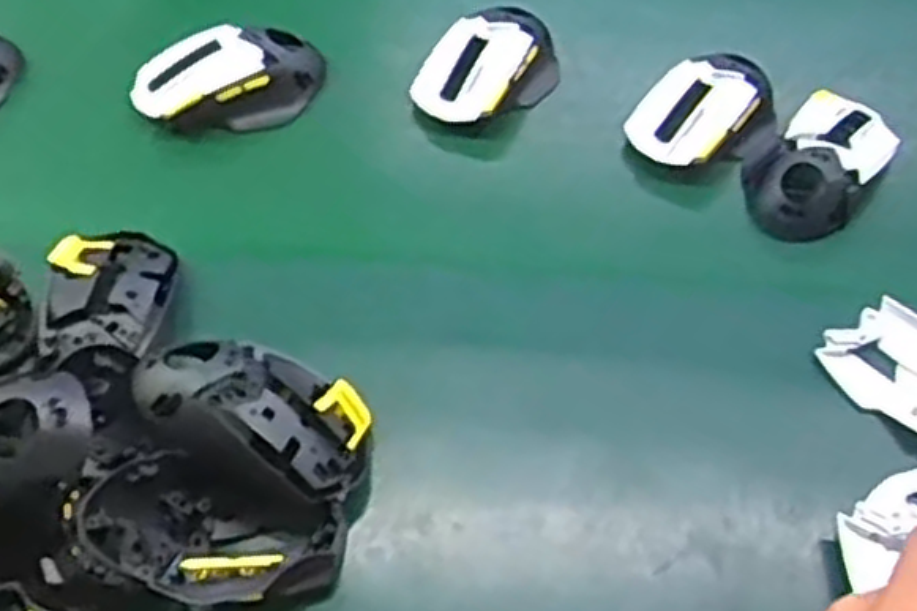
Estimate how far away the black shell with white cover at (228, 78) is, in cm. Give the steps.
Edge pixels: (134, 80), (326, 75)
Real size ≈ 12.3 cm
Size in pixels = sqrt((326 - 134)^2 + (80 - 75)^2) = 192 px
Focal length ≈ 1070 px
Depth = focal length * real size / size in pixels = 1070 * 12.3 / 192 = 68.5 cm
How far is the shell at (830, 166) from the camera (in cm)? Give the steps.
Edge pixels: (757, 227), (878, 113)
Real size ≈ 10.5 cm
Size in pixels = sqrt((878 - 757)^2 + (227 - 113)^2) = 166 px
Depth = focal length * real size / size in pixels = 1070 * 10.5 / 166 = 67.7 cm
